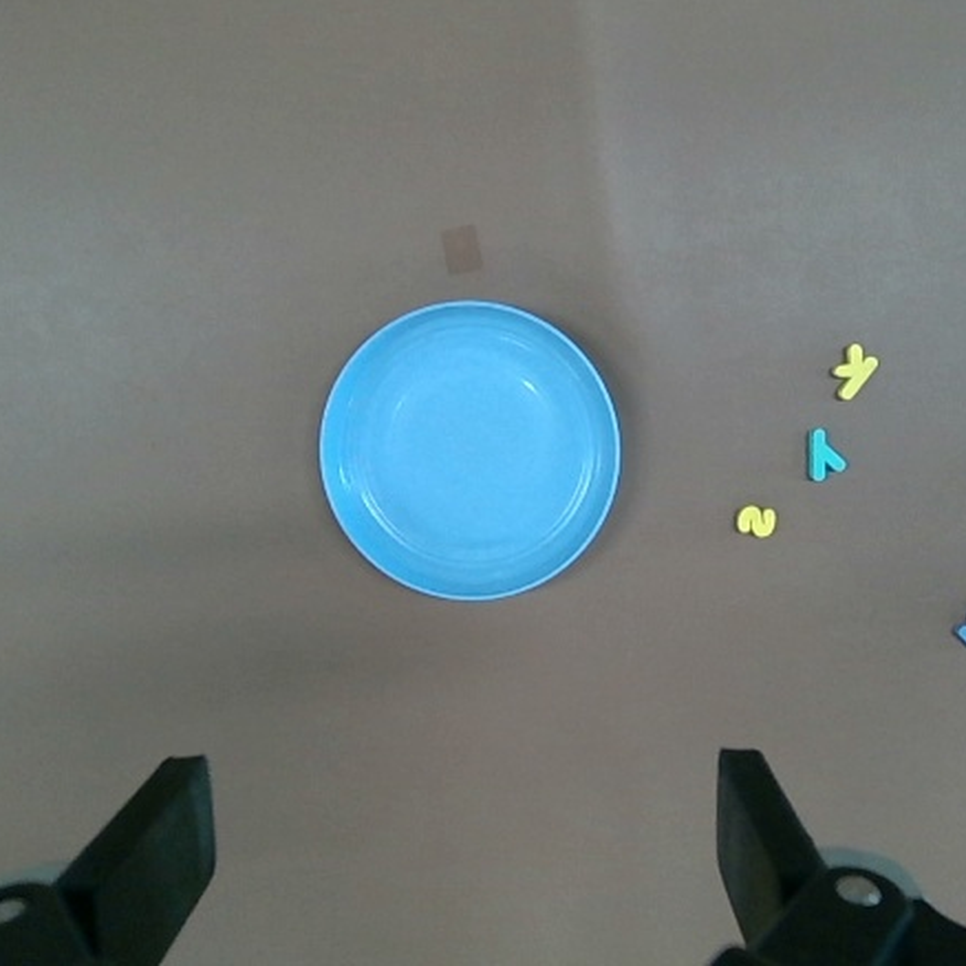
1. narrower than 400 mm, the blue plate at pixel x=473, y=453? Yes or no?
Yes
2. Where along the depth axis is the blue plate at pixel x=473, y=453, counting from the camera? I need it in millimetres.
580 mm
